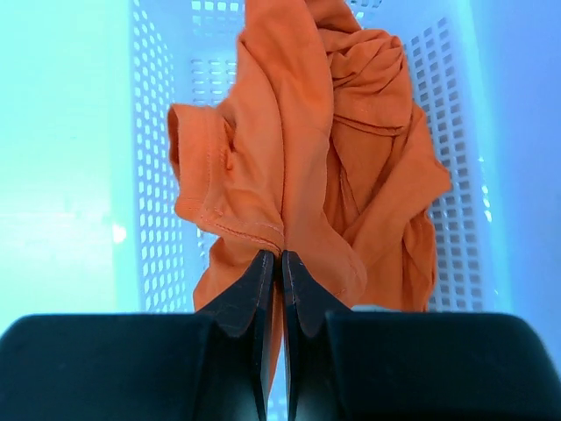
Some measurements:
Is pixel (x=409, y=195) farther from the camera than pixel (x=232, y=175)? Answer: Yes.
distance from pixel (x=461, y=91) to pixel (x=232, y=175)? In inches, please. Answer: 8 inches.
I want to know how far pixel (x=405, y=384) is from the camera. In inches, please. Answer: 1 inch.
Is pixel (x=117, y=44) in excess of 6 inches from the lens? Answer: Yes.
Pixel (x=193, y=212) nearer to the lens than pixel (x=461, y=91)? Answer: Yes.
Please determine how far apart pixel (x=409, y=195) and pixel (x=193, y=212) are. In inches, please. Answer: 7 inches.
